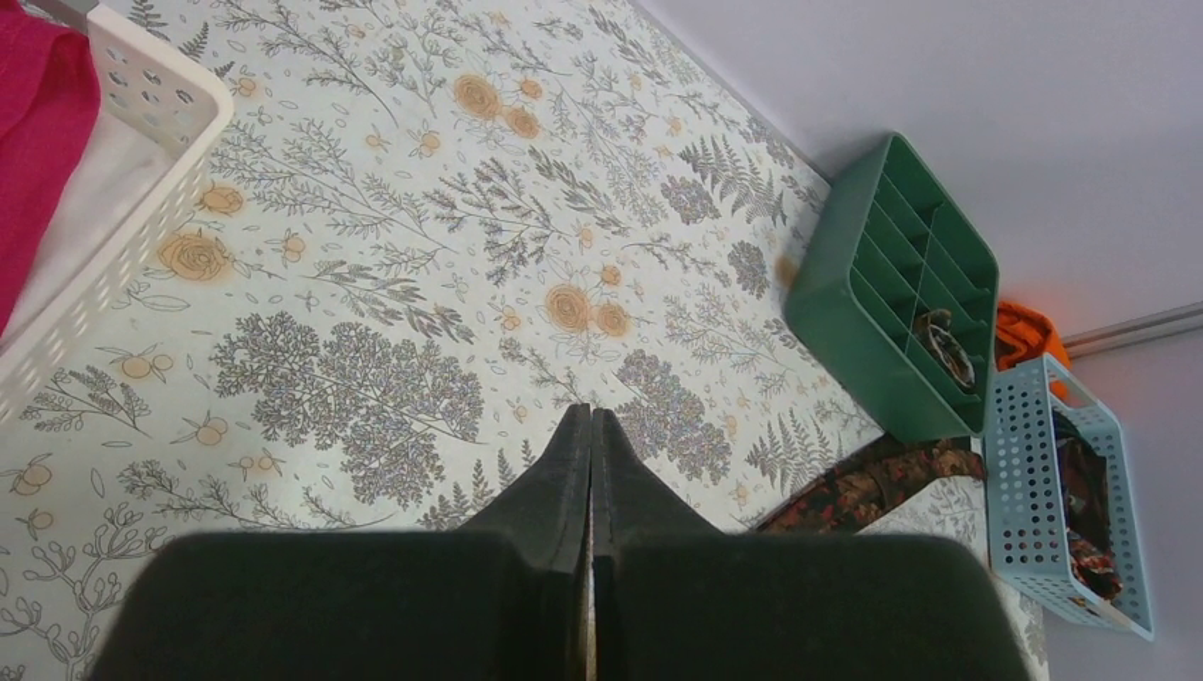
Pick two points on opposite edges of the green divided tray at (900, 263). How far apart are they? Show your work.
Actual size ≈ 27.3 cm
Opposite edges: (825, 205), (985, 408)
Size in pixels = √((985 − 825)² + (408 − 205)²) = 258 px
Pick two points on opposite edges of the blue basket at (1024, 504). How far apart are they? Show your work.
Actual size ≈ 31.2 cm
Opposite edges: (1034, 361), (1077, 621)
Size in pixels = √((1077 − 1034)² + (621 − 361)²) = 264 px
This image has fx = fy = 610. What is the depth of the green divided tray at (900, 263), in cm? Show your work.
Depth = focal length × actual size / size in pixels = 610 × 27.3 / 258 = 64.5 cm
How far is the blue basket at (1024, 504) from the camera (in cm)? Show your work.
Depth = focal length × actual size / size in pixels = 610 × 31.2 / 264 = 72.1 cm
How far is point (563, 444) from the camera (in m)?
0.119
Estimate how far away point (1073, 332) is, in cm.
91.6
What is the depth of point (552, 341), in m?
0.447
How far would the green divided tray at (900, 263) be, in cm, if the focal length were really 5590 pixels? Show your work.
Depth = focal length × actual size / size in pixels = 5590 × 27.3 / 258 = 591.5 cm
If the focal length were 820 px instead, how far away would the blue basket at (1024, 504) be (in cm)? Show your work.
Depth = focal length × actual size / size in pixels = 820 × 31.2 / 264 = 96.9 cm
